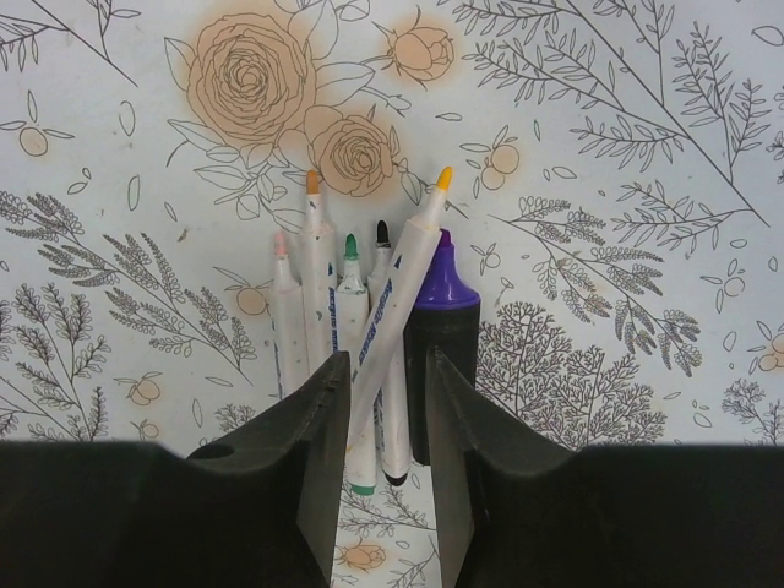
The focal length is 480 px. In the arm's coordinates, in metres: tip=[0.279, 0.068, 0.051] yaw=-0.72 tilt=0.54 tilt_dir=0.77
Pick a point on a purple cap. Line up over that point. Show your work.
Purple cap: pixel (445, 293)
Going straight down, the gripper lands at: (386, 338)
Offset right in the image ≈ 0.021 m
Offset up in the image ≈ 0.013 m
Image right, in the arm's axes = (cos(yaw), sin(yaw)) = (cos(-0.72), sin(-0.72)) = (0.752, -0.659)
Image up, in the arm's axes = (-sin(yaw), cos(yaw)) = (0.659, 0.752)
Move = offset right × image right + offset up × image up = 0.021 × (0.752, -0.659) + 0.013 × (0.659, 0.752) = (0.024, -0.004) m
Target = tip + move = (0.279, 0.068) + (0.024, -0.004) = (0.303, 0.064) m
Distance to move = √(0.024² + (-0.004)²) = 0.024 m
Already lined up (within 0.02 m)? 0.024 ≥ 0.02, so no
